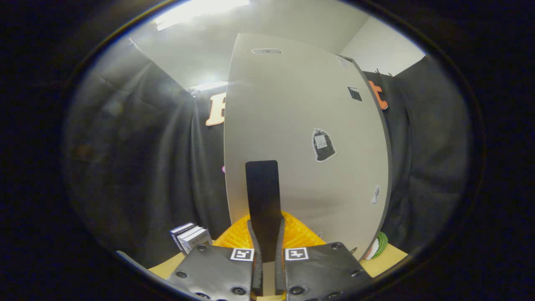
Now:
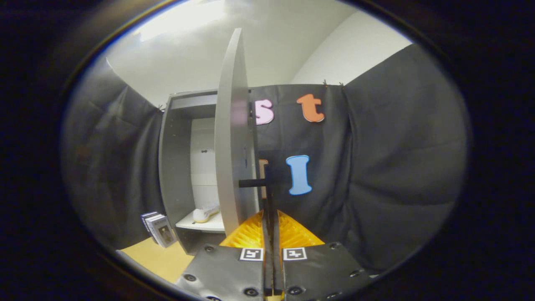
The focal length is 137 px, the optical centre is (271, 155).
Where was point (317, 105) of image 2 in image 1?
[379, 92]
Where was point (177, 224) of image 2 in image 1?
hidden
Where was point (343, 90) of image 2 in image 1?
[394, 81]
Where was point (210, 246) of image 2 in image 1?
on the gripper
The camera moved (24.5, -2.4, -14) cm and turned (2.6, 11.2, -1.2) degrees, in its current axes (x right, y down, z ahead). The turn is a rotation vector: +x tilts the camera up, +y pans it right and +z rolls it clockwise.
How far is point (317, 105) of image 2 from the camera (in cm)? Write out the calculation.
Match in image 1: (379, 92)
Lens distortion: too large to triangulate
Depth ≈ 84.6 cm
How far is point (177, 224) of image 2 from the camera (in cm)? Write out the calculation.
Match in image 1: hidden, so can't triangulate
Depth ≈ 39.2 cm
